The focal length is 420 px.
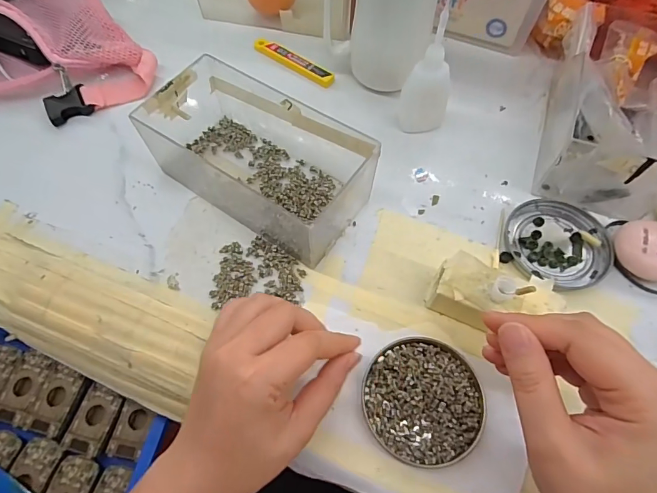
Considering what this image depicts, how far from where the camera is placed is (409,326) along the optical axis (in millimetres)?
312

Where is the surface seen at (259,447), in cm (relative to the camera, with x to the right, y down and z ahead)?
(-3.7, 10.6, 22.1)

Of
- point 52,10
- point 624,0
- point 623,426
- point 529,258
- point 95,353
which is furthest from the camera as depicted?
point 52,10

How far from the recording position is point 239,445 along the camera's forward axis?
21.5 centimetres

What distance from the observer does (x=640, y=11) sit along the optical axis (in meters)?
0.38

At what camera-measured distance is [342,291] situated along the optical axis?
326 millimetres

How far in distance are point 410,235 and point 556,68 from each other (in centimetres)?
26.0

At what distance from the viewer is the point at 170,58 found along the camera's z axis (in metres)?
0.44

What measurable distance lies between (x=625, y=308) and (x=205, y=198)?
13.59 inches

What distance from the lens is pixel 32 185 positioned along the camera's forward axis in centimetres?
37.7

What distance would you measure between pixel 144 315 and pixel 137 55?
285mm

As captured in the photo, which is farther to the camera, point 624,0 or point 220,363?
point 624,0

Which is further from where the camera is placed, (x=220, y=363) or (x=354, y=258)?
(x=354, y=258)

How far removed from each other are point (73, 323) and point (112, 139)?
7.48 inches

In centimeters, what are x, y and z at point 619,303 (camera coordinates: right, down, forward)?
(21.9, 4.3, 32.4)

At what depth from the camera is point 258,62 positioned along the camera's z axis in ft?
1.47

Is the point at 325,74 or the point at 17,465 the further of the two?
the point at 17,465

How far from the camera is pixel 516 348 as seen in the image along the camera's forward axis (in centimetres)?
21.0

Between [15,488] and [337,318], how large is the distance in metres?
0.48

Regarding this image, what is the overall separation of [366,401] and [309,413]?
5.4 centimetres

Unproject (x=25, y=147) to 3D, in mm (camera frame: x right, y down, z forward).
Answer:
(-299, -98, 401)

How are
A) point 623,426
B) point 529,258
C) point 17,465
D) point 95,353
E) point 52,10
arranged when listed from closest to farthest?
point 623,426 < point 95,353 < point 529,258 < point 52,10 < point 17,465

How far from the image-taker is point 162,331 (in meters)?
0.30
